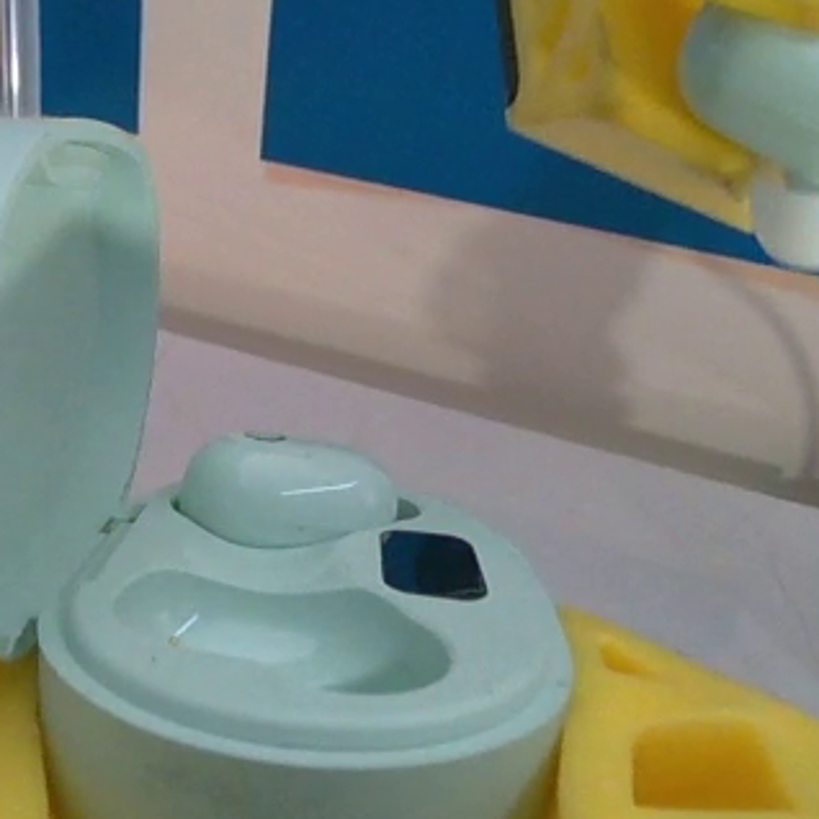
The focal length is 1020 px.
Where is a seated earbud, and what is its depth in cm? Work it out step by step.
Pixel: (287, 488)
Opposite edges: (184, 490), (395, 490)
Size in pixels = 395 - 184 = 211 px
Actual size ≈ 2.0 cm
Distance = focal length × actual size / size in pixels = 1020 × 2.0 / 211 = 9.7 cm
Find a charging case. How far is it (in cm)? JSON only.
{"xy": [292, 719], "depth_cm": 5.8}
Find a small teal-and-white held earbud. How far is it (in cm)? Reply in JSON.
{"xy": [812, 127], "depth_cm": 8.6}
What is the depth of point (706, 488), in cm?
64.1
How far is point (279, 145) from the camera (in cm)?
78.2
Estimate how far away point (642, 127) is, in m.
0.094
